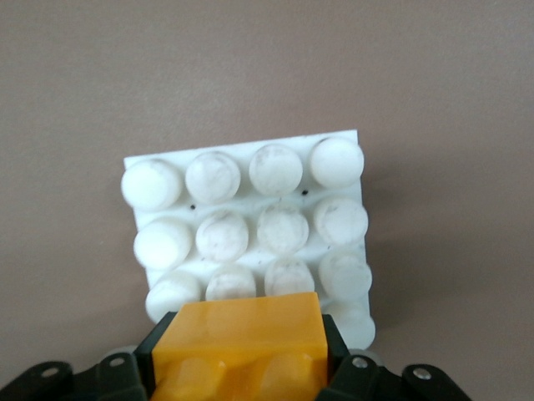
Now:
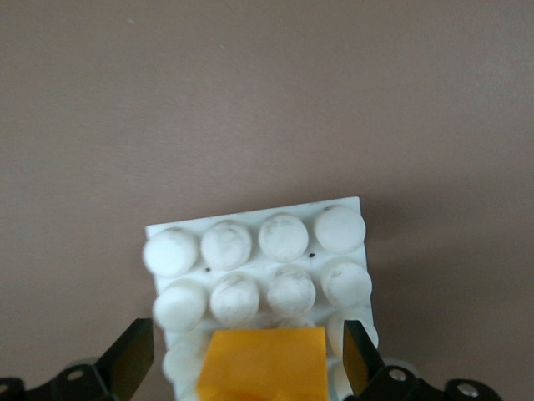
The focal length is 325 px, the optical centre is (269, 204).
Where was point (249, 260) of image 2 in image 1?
[237, 195]
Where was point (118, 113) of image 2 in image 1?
[88, 25]
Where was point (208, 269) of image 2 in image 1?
[193, 206]
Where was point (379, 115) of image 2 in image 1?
[383, 39]
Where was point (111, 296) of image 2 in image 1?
[87, 234]
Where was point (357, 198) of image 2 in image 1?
[355, 131]
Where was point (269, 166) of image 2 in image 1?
[260, 93]
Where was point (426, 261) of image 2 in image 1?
[424, 201]
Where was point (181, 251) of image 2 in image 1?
[163, 182]
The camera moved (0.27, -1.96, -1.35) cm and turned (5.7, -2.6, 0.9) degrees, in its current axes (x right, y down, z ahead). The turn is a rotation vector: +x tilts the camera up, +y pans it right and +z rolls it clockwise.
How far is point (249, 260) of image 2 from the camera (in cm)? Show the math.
Match in image 1: (237, 195)
Lens distortion: small
Corrected for the turn = (237, 195) rotated by (-5.7, 2.6, -0.9) degrees = (252, 228)
Shift in y = 228 - 260 = -32 px
Pixels from centre = 228 - 204 = 24 px
Depth = (focal length * move down - pixels from centre * move ahead) / shift = (325 * (-1.96) - 24 * (-1.35)) / (-32) = (-637 - (-32.4)) / (-32) = -604.6 / (-32) = 18.9 cm
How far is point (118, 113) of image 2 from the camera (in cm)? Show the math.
Match in image 1: (88, 25)
Lens distortion: small
Corrected for the turn = (88, 25) rotated by (-5.7, 2.6, -0.9) degrees = (112, 71)
Shift in y = 71 - 113 = -42 px
Pixels from centre = 71 - 204 = -133 px
Depth = (focal length * move down - pixels from centre * move ahead) / shift = (325 * (-1.96) - (-133) * (-1.35)) / (-42) = (-637 - 179.55) / (-42) = -816.55 / (-42) = 19.4 cm
